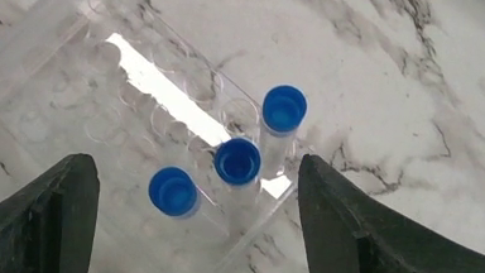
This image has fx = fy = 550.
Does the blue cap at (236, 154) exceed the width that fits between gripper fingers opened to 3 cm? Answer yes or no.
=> No
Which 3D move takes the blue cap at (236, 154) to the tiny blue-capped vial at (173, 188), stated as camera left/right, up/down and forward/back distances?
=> Left by 1.8 cm; down by 0.9 cm; back by 0.3 cm
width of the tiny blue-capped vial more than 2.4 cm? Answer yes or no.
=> No
